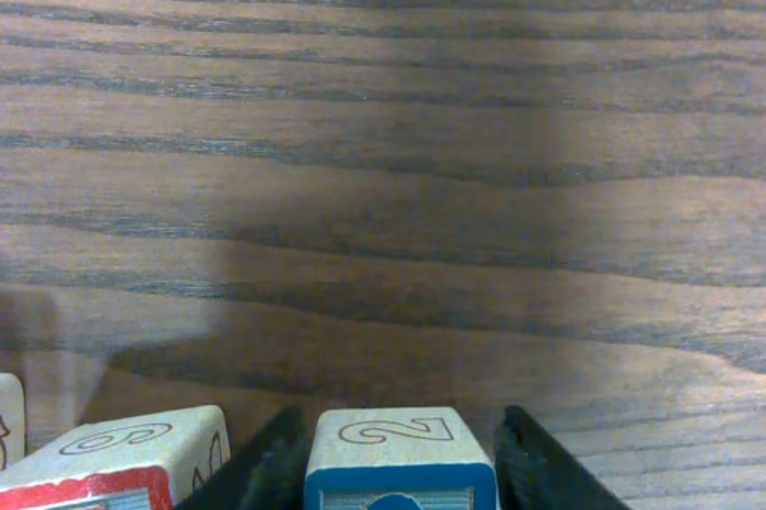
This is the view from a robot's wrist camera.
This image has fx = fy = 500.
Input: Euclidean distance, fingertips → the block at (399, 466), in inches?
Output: 0.9
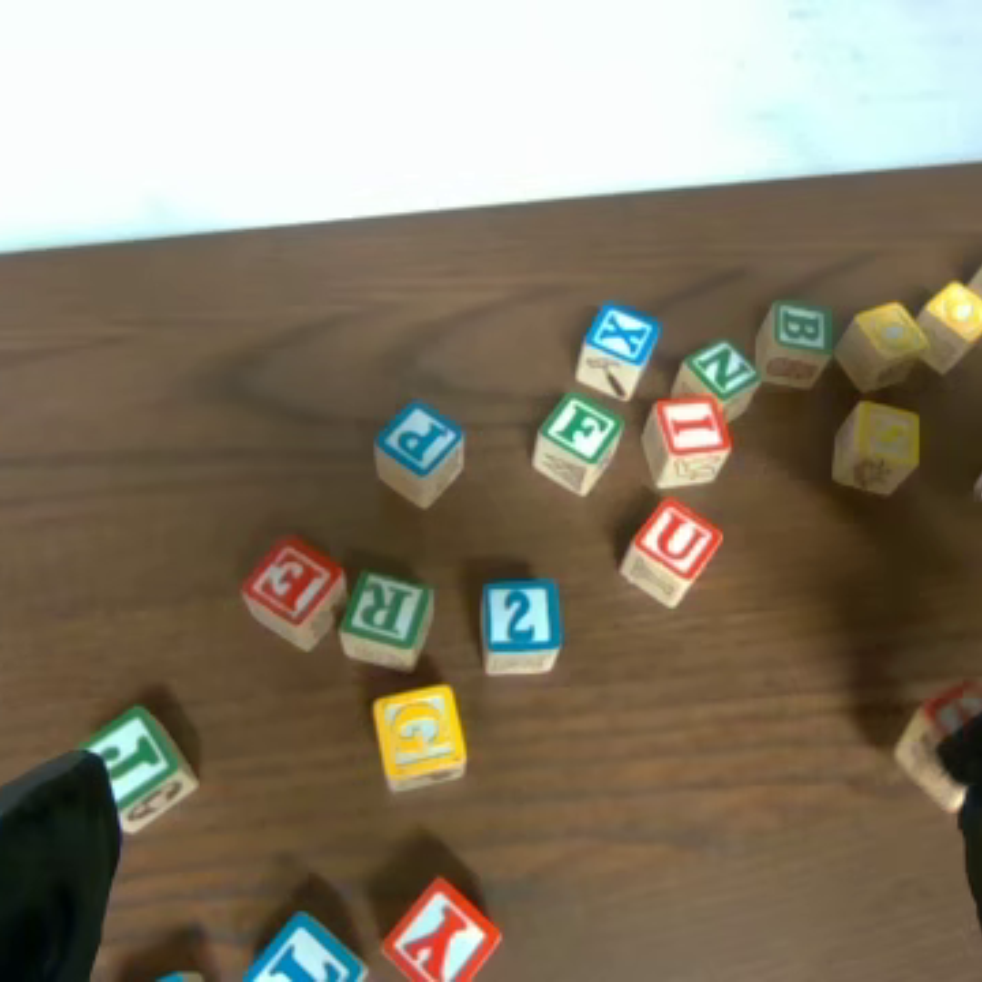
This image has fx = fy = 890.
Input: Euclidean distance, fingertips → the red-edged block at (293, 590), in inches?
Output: 10.7
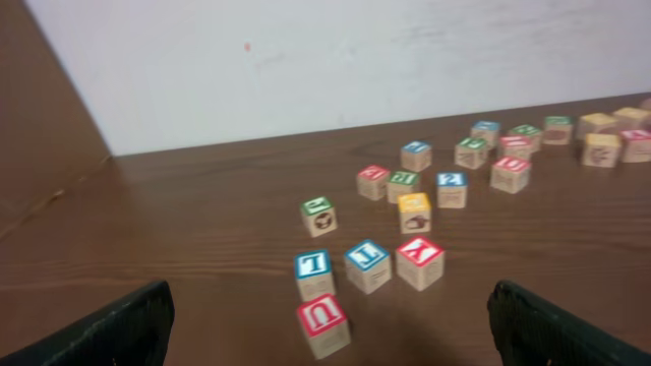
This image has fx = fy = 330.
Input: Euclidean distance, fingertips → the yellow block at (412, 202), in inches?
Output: 10.6
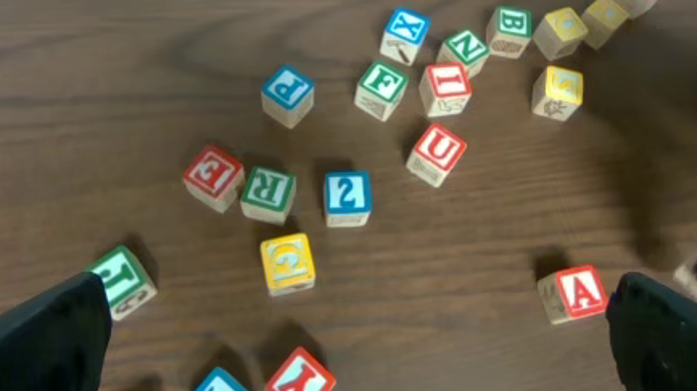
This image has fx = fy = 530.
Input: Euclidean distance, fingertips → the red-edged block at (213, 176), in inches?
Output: 10.7
